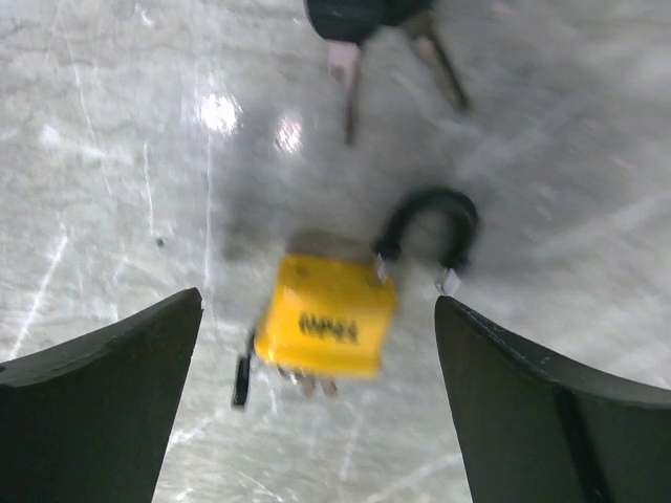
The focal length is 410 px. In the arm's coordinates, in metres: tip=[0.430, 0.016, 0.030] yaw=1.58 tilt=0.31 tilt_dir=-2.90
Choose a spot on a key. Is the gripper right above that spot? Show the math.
Key: pixel (346, 23)
Spot straight below the gripper: (317, 302)
Error right in the image ≈ 0.008 m
Error up in the image ≈ 0.089 m
Image right, in the arm's axes = (cos(yaw), sin(yaw)) = (cos(1.58), sin(1.58)) = (-0.009, 1.000)
Image up, in the arm's axes = (-sin(yaw), cos(yaw)) = (-1.000, -0.009)
Move = error right × image right + error up × image up = 0.008 × (-0.009, 1.000) + 0.089 × (-1.000, -0.009) = (-0.089, 0.007) m
Goal = tip + move = (0.430, 0.016) + (-0.089, 0.007) = (0.341, 0.023) m
Length of the move = √((-0.089)² + 0.007²) = 0.089 m
Lined up (within 0.02 m)? 0.089 ≥ 0.02, so no
